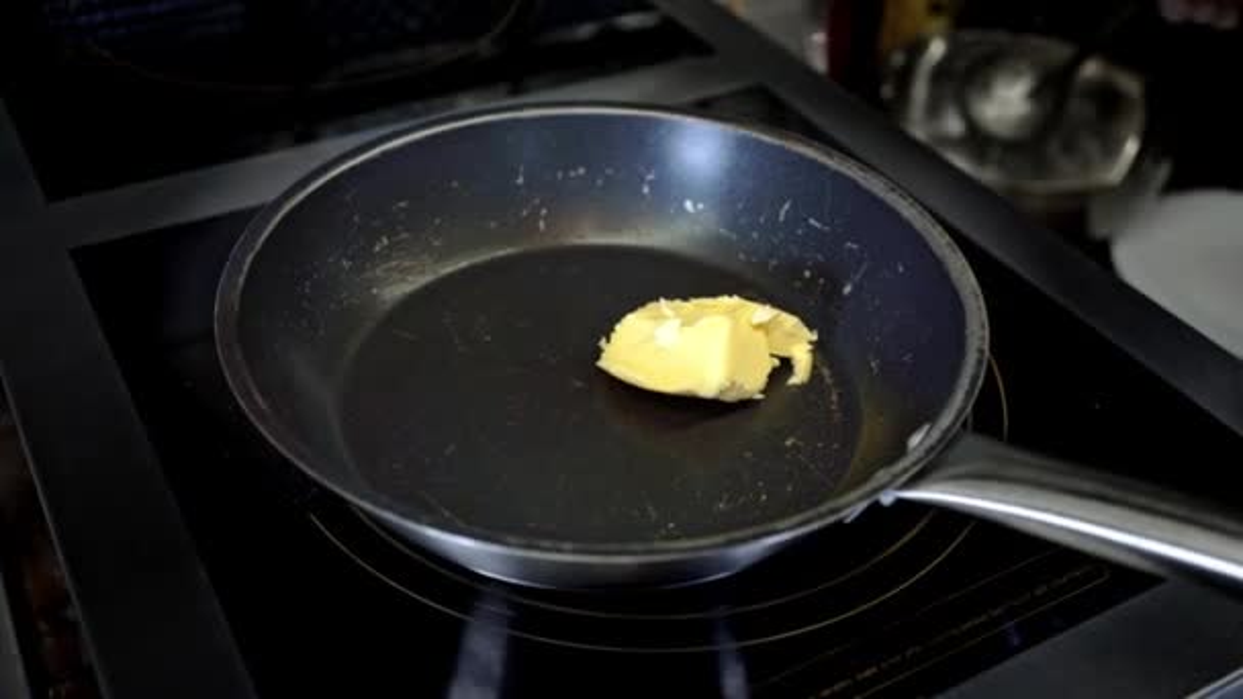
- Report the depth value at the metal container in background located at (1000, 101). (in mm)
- 1075 millimetres.
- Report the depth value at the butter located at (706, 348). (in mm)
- 675 millimetres.
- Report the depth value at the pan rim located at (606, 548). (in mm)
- 551 millimetres.
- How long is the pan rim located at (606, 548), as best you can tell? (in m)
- 0.240 metres.
